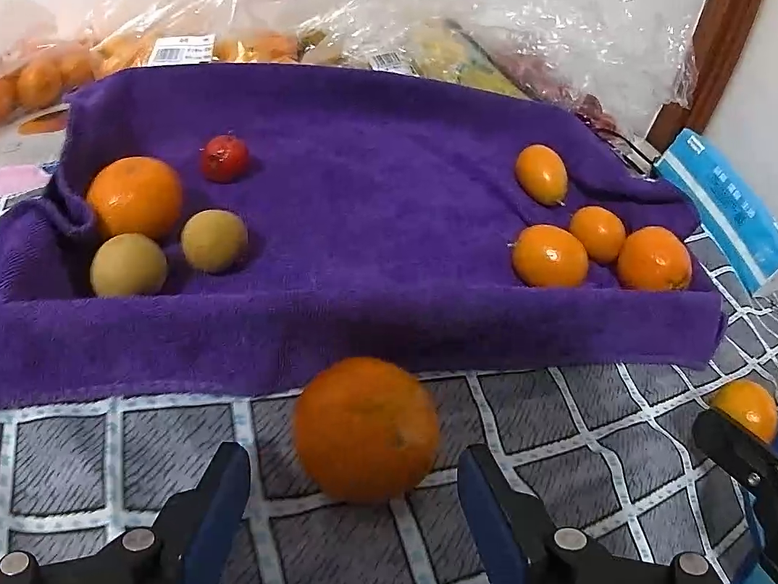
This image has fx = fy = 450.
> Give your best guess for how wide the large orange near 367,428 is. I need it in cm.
4.0 centimetres
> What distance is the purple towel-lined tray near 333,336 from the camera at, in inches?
That's 5.2 inches.
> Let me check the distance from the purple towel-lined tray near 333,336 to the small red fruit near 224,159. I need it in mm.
Best guess: 120 millimetres.
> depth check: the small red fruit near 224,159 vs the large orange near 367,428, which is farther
The small red fruit, it's more distant.
